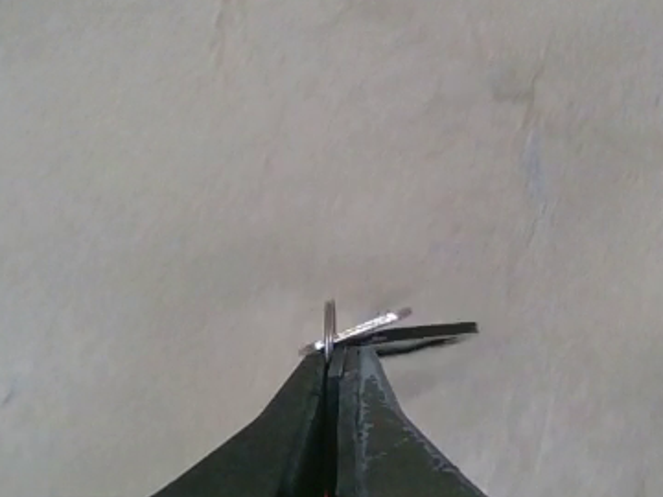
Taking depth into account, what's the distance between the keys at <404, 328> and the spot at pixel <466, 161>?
around 5.0 centimeters

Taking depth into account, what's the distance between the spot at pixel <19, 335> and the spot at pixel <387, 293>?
around 9.7 centimeters

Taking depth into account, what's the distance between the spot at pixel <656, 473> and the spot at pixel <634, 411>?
around 1.9 centimeters

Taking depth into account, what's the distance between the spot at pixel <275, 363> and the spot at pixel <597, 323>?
around 9.1 centimeters

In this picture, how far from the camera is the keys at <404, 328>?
around 21.7 centimeters

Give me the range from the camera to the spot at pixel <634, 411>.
around 22.1 centimeters

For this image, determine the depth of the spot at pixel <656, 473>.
around 22.2 centimeters

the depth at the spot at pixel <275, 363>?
around 21.5 centimeters

